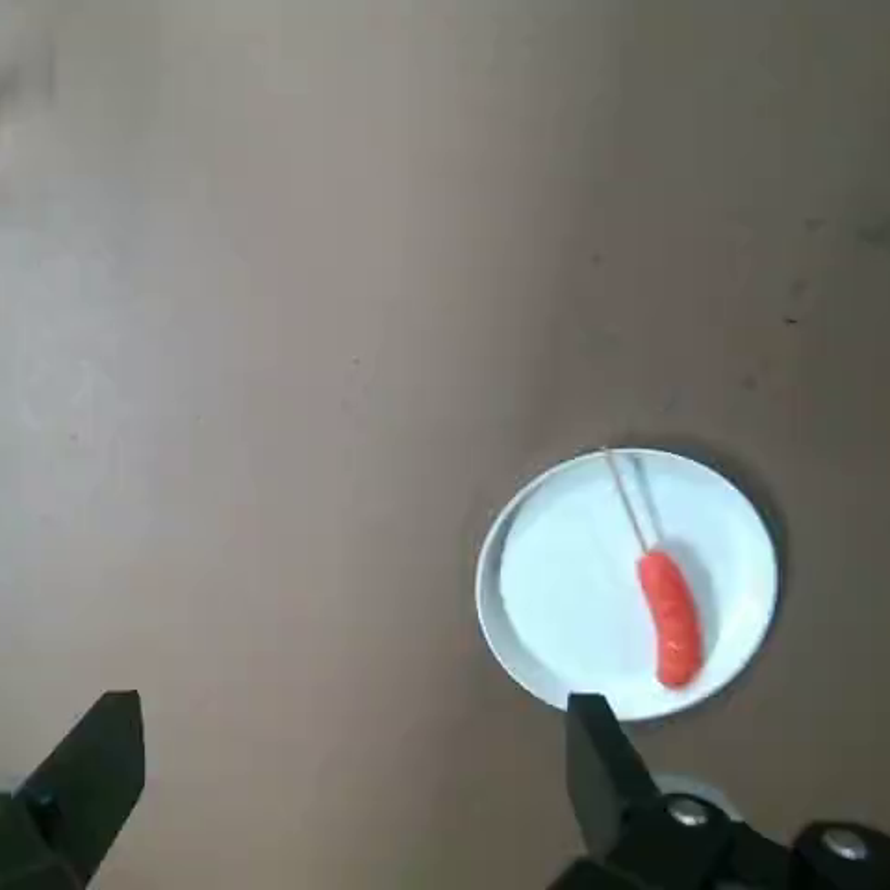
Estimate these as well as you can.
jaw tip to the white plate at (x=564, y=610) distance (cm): 34
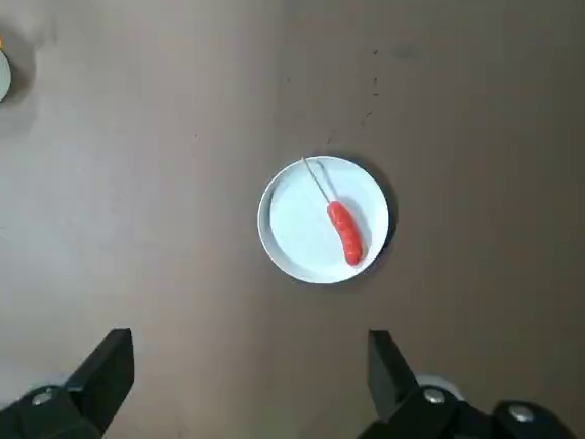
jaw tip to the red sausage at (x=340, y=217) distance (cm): 40
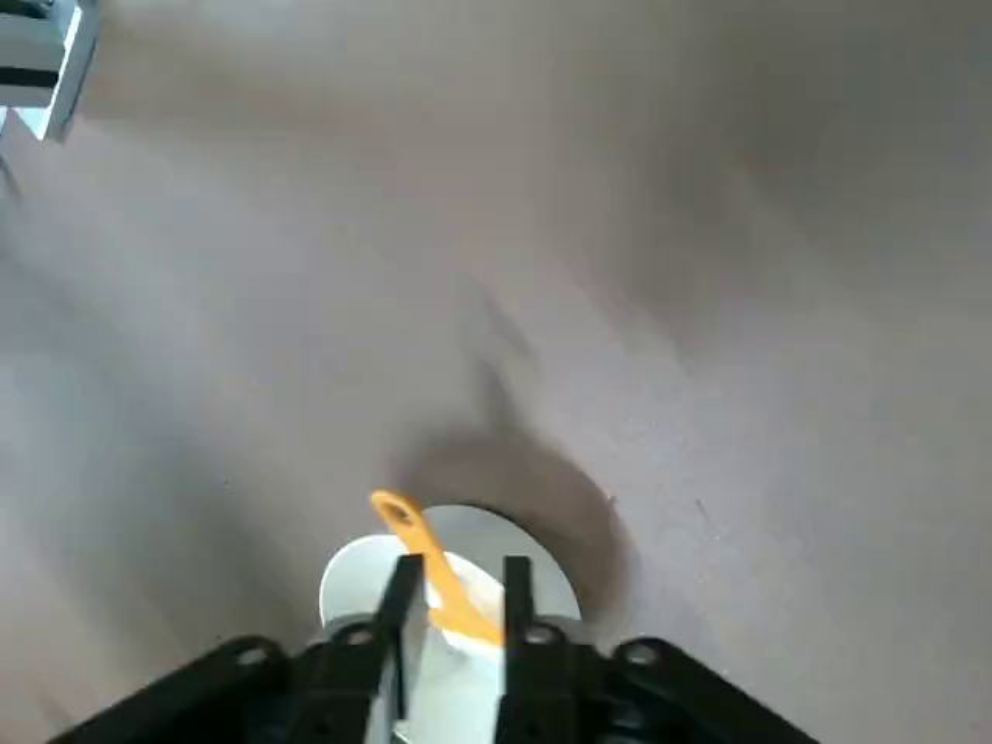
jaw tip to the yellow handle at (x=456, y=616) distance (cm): 8
